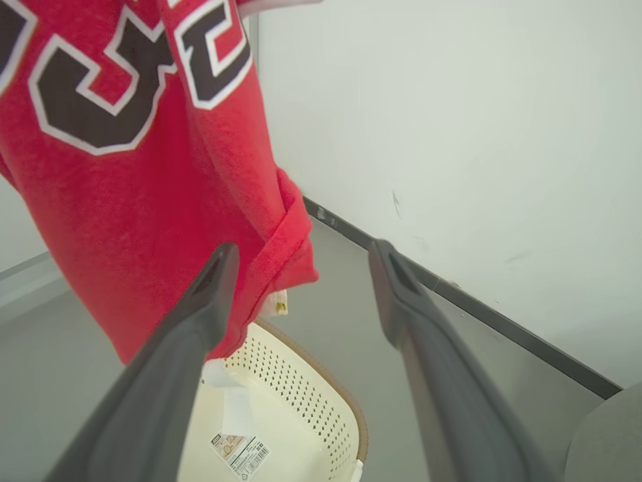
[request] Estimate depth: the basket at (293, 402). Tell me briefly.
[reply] The basket at (293, 402) is at a depth of 0.575 m.
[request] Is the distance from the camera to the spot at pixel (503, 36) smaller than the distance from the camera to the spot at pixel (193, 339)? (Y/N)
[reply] N
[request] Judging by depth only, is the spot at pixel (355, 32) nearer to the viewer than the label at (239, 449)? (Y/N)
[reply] N
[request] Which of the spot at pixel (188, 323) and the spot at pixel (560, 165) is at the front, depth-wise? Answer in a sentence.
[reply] Of the spot at pixel (188, 323) and the spot at pixel (560, 165), the shallower in depth is the spot at pixel (188, 323).
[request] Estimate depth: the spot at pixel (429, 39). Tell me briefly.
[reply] The depth of the spot at pixel (429, 39) is 0.640 m.
